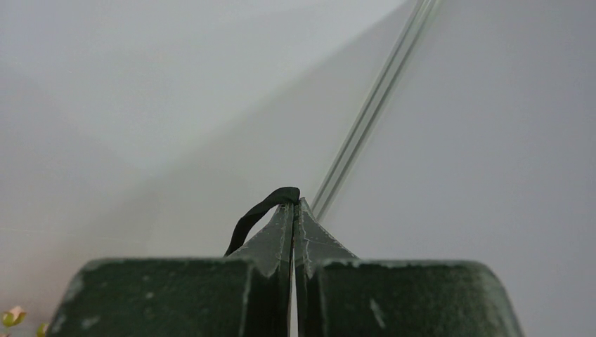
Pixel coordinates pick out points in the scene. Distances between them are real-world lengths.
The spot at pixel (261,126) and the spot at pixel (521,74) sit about 17.8 inches from each other.
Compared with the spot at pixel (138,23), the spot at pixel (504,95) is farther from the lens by 2.7 inches.
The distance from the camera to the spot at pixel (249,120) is 22.3 inches.
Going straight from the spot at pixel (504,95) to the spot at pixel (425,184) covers 8.0 inches.
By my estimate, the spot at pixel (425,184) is 23.3 inches from the camera.
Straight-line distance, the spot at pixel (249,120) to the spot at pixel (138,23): 8.9 inches.
